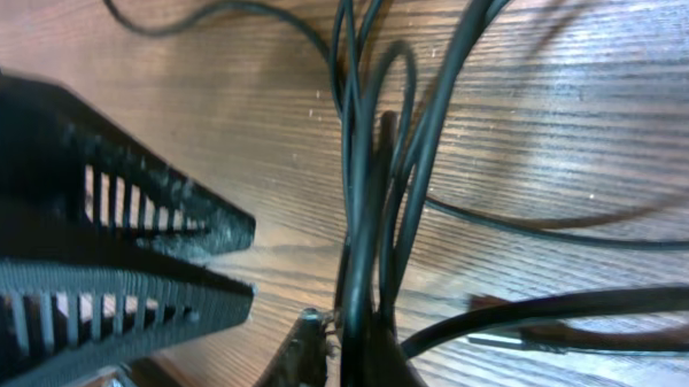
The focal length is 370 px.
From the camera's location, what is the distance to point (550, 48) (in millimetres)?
126

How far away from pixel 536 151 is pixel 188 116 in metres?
0.228

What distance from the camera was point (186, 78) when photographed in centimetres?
26.0

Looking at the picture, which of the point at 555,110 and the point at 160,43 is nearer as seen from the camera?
the point at 555,110

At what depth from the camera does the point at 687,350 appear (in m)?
0.119

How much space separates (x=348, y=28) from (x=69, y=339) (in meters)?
0.154

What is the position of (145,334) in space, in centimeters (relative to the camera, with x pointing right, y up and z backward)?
(-5.4, -3.8, -10.1)

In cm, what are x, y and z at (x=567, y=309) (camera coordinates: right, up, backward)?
(8.5, -4.4, -13.9)

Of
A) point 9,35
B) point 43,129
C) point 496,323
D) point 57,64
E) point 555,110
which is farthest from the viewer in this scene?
point 9,35

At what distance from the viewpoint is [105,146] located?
113mm

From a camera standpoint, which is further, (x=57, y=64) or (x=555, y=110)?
(x=57, y=64)

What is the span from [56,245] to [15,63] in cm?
58.7

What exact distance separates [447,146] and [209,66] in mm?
168

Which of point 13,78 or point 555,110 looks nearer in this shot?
point 13,78

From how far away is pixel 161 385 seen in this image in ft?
1.198

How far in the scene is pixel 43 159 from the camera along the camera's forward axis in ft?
0.367

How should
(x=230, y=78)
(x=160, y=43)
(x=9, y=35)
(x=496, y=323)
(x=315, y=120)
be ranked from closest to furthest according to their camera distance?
(x=496, y=323) < (x=315, y=120) < (x=230, y=78) < (x=160, y=43) < (x=9, y=35)

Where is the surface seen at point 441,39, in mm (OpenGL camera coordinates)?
(39, 62, -148)

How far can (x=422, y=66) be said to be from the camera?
0.508 feet

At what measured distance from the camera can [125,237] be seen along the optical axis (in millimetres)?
132

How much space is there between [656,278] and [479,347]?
74 millimetres

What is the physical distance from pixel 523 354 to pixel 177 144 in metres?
0.262

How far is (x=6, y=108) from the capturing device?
102 millimetres
